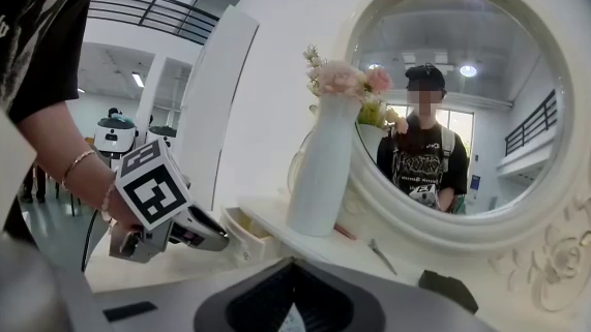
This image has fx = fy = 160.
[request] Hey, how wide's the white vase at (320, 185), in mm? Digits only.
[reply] 74
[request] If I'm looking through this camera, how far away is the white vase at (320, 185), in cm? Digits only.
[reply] 23.6
